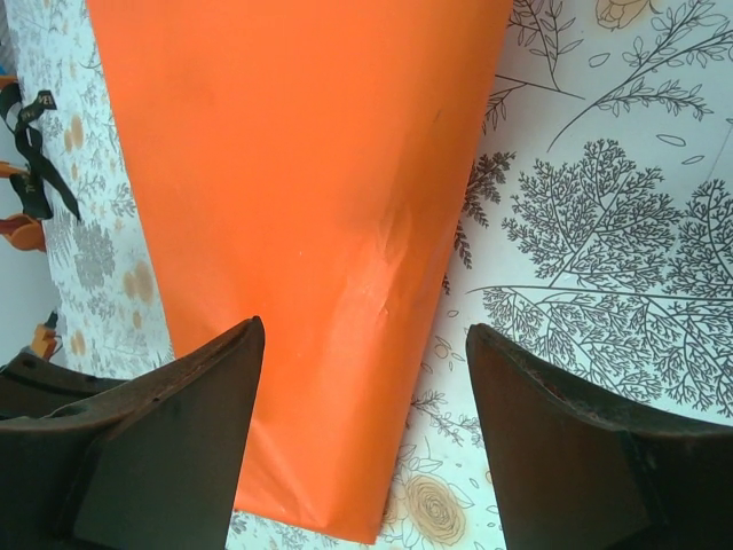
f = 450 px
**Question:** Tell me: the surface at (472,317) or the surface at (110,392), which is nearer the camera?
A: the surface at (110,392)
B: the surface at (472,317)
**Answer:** A

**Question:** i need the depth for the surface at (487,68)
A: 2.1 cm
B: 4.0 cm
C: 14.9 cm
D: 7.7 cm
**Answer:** C

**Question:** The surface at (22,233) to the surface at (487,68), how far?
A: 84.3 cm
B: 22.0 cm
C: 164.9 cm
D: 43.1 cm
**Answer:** A

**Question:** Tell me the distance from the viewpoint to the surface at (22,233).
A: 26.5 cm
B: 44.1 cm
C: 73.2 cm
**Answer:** C

